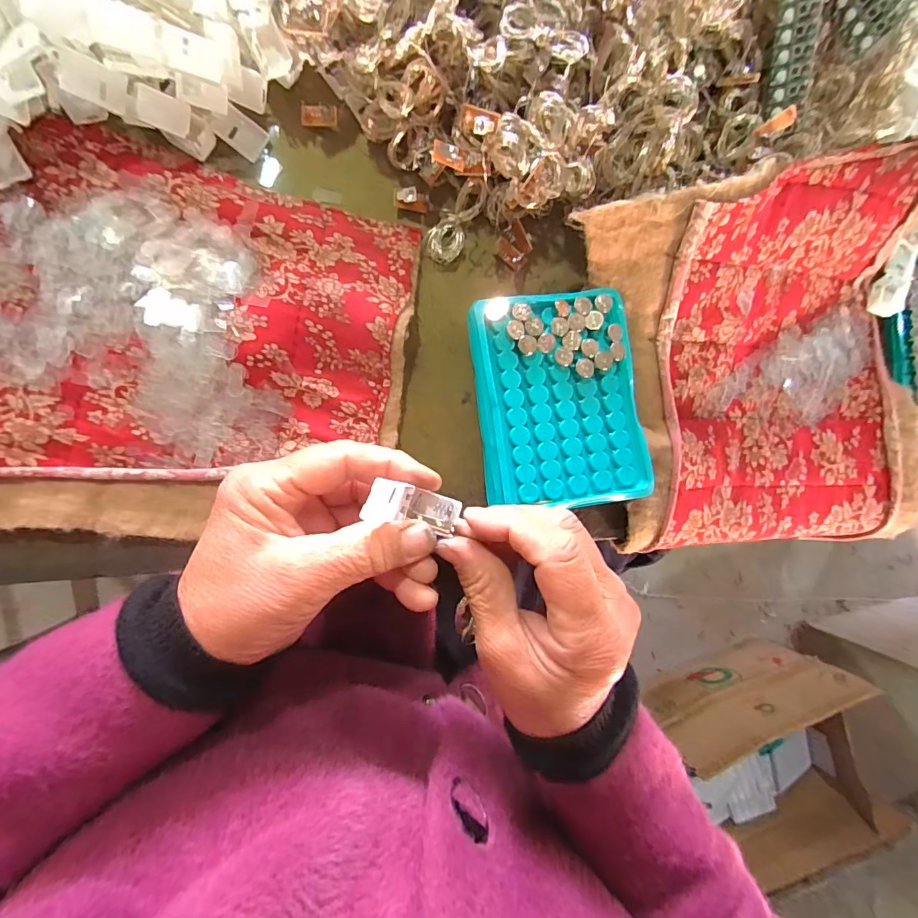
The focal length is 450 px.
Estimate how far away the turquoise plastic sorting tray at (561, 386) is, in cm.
28.2
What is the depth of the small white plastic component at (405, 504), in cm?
21.5
